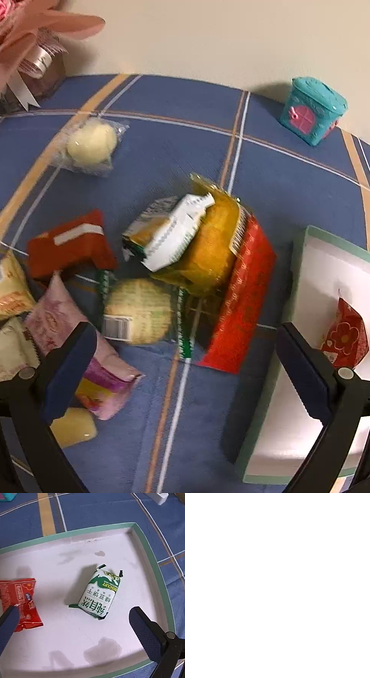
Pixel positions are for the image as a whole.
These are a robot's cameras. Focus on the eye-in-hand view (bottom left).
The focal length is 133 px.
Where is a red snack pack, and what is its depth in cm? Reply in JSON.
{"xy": [18, 597], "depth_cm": 16.8}
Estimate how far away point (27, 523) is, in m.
0.26
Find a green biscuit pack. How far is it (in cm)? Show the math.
Location: (98, 590)
Endpoints: (87, 612), (104, 570)
Apparent span = sqrt((104 - 87)^2 + (612 - 570)^2) = 45 px
Actual span ≈ 6.4 cm
Distance from the camera = focal length * actual span / apparent span = 133 * 6.4 / 45 = 18.9 cm
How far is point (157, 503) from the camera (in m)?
0.27
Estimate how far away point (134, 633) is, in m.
0.17
